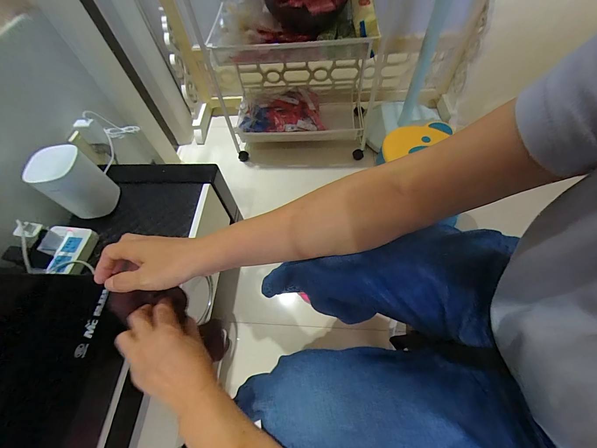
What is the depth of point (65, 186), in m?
0.51
